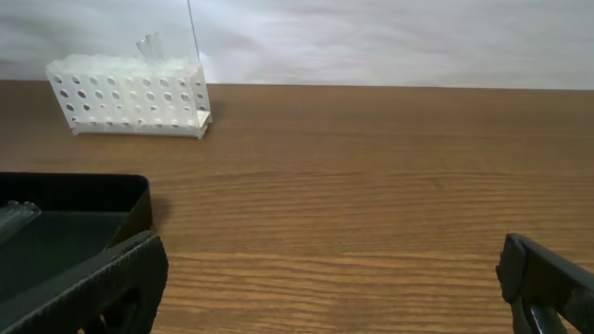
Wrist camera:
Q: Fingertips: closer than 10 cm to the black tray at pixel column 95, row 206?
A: nope
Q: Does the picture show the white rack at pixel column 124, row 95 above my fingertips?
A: yep
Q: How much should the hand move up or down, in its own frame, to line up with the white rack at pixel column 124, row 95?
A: 7.9 cm down
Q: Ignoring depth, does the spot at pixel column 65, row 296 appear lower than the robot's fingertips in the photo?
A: yep
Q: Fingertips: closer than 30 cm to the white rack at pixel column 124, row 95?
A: nope
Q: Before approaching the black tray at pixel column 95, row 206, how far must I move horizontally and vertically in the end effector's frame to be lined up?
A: 23.5 cm left, 13.9 cm down
